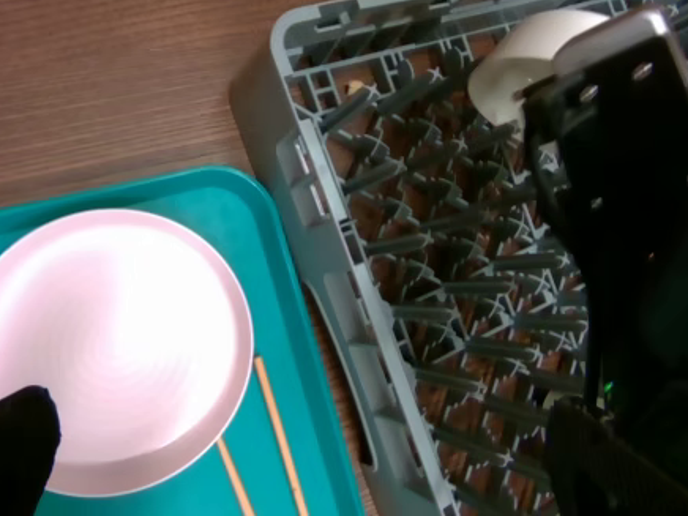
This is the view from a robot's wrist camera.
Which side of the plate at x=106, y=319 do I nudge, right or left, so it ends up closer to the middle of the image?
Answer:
left
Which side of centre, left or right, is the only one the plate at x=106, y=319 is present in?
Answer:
left
